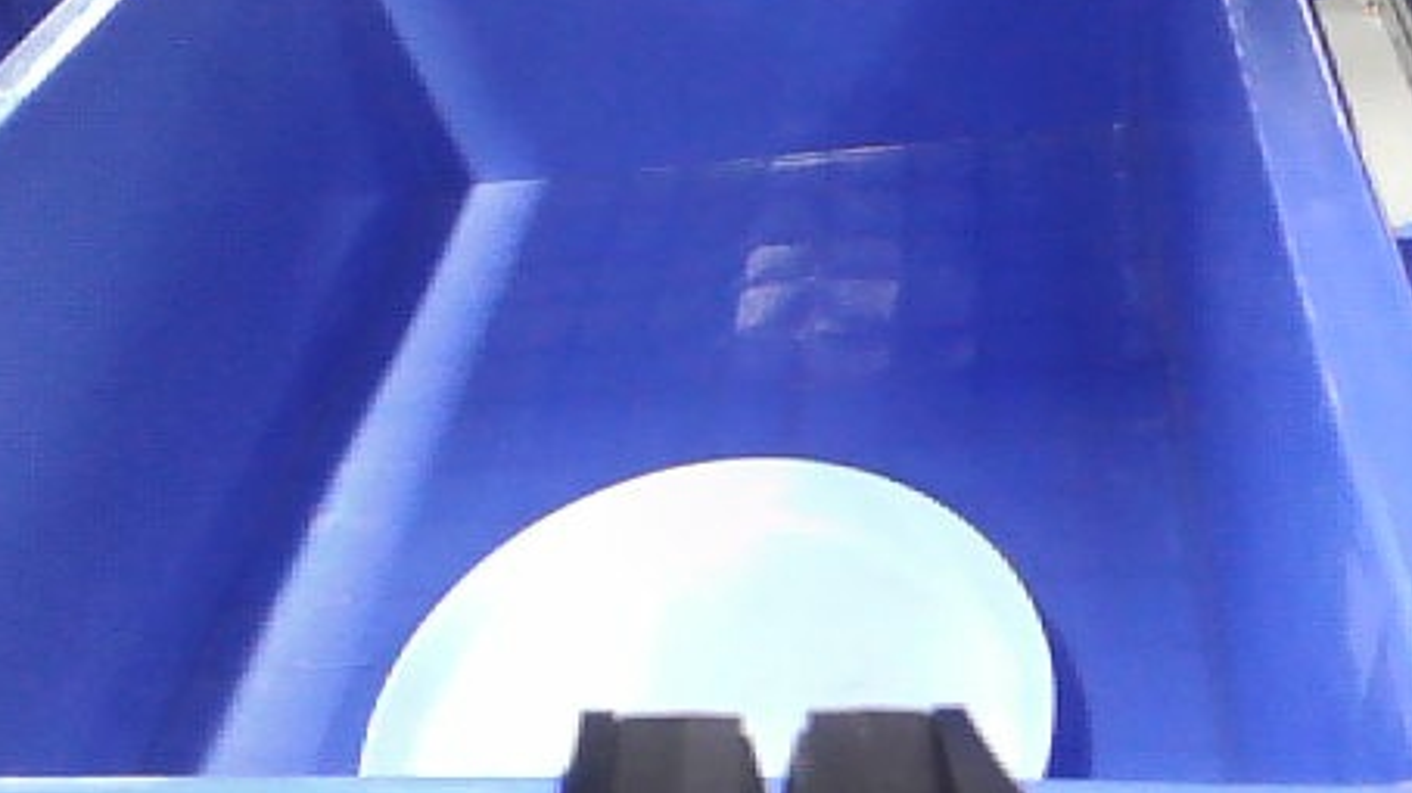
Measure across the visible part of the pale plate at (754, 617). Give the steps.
Physical span ≈ 17.7 cm
Opposite edges: (427, 617), (1040, 617)
Apparent span = 1040 − 427 = 613 px
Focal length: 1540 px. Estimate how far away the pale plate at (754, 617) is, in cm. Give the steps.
Distance = focal length × physical span ÷ apparent span = 1540 × 17.7 ÷ 613 = 44.5 cm
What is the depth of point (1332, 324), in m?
0.272
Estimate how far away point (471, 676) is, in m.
0.442
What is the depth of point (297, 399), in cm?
55.9
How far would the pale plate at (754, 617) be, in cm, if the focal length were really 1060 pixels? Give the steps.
Distance = focal length × physical span ÷ apparent span = 1060 × 17.7 ÷ 613 = 30.6 cm
